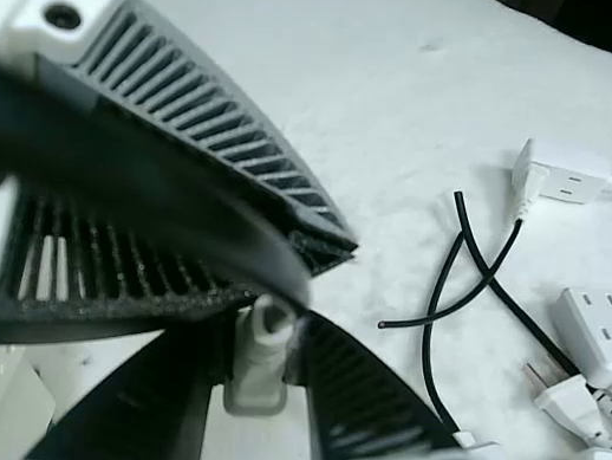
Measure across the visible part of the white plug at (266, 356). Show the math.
Actual size ≈ 1.2 cm
Endpoints: (234, 352), (286, 359)
Size in pixels = sqrt((286 - 234)^2 + (359 - 352)^2) = 52 px
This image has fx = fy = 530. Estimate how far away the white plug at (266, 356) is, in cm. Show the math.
Distance = focal length * actual size / size in pixels = 530 * 1.2 / 52 = 12.2 cm
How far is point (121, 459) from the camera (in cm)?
8.1
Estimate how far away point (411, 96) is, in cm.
41.3
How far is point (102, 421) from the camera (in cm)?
8.9
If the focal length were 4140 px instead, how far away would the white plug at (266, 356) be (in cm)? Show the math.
Distance = focal length * actual size / size in pixels = 4140 * 1.2 / 52 = 95.5 cm
